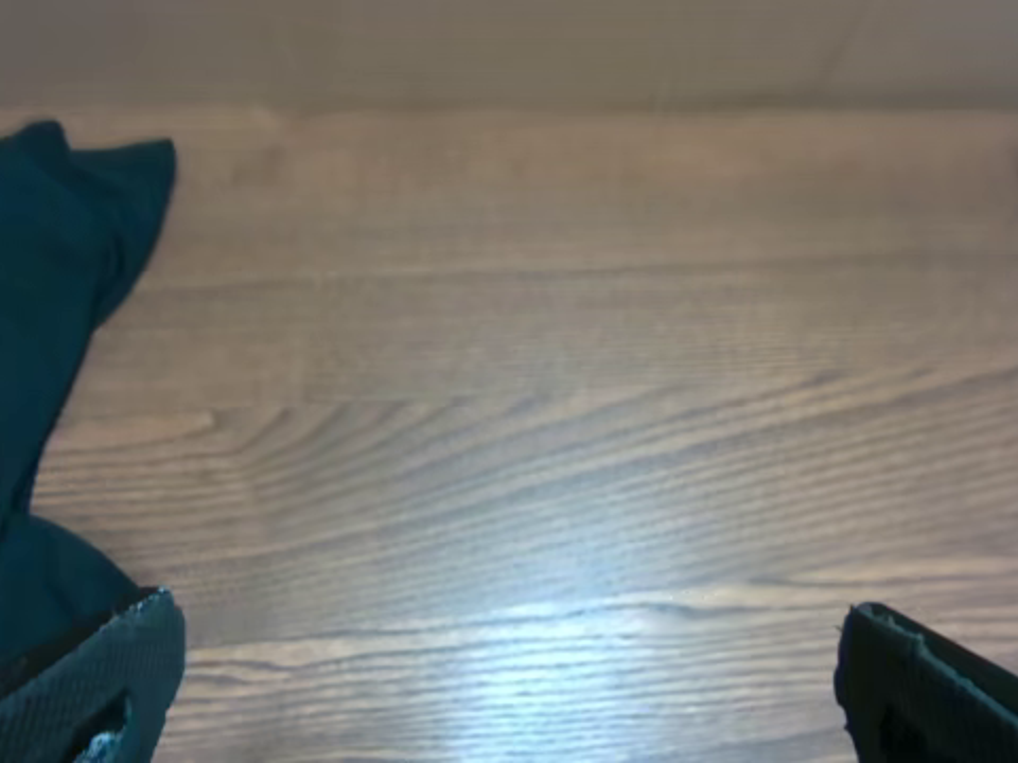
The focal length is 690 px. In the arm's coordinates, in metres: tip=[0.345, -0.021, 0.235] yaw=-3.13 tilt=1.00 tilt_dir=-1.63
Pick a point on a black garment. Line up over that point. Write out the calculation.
Black garment: pixel (11, 223)
Where the gripper would land: (448, 743)
Offset right in the picture ≈ -0.266 m
Offset up in the picture ≈ 0.258 m
Picture right, in the arm's axes = (cos(yaw), sin(yaw)) = (cos(-3.13), sin(-3.13)) = (-1.000, -0.012)
Picture up, in the arm's axes = (-sin(yaw), cos(yaw)) = (0.012, -1.000)
Move = offset right × picture right + offset up × picture up = -0.266 × (-1.000, -0.012) + 0.258 × (0.012, -1.000) = (0.269, -0.255) m
Target = tip + move = (0.345, -0.021) + (0.269, -0.255) = (0.614, -0.276) m
Length of the move = √(0.269² + (-0.255)²) = 0.371 m
Lined up before moving (within 0.02 m)? 0.371 ≥ 0.02, so no
